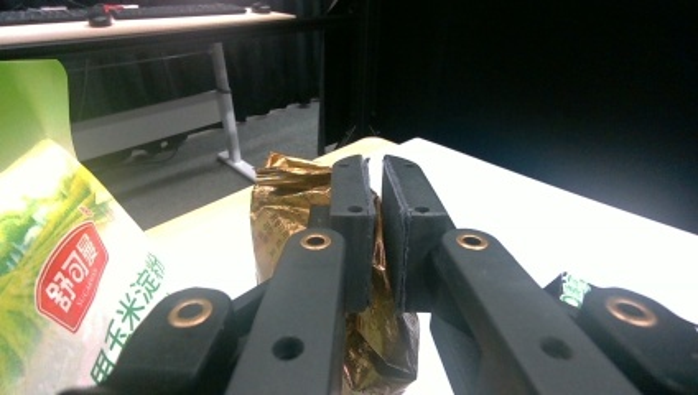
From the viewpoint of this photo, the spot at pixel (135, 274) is 13.4 centimetres away.
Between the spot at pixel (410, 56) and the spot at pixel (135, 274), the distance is 125.1 centimetres.
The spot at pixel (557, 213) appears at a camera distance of 39.7 centimetres.
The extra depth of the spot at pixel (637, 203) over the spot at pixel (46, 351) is 77.7 centimetres.
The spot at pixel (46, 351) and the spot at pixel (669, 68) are 108.5 centimetres apart.
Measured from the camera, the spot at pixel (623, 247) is 34.7 centimetres away.
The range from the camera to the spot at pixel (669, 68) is 77.6 centimetres.
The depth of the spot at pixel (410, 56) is 123.4 centimetres.
